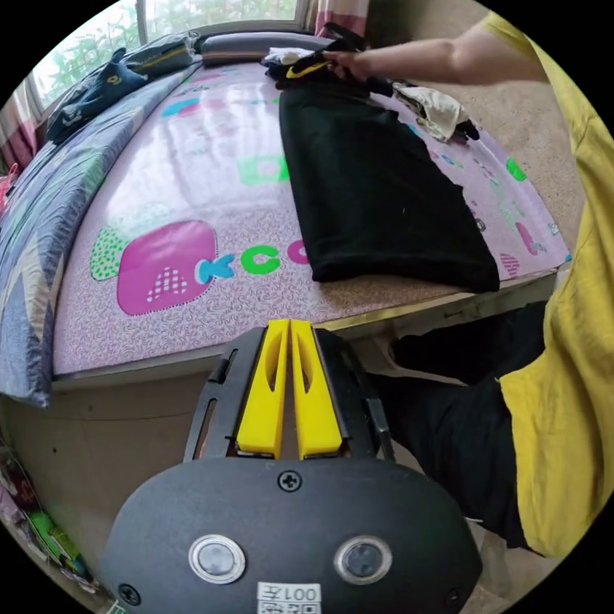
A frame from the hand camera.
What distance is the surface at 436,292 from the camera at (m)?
0.249 m.
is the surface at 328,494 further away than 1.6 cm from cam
Yes.
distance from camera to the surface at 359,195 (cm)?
26.0 cm.
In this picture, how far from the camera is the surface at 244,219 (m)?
0.241 m.
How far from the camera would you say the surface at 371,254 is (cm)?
22.6 cm.
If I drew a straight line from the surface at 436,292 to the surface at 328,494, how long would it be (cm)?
27.9 cm.
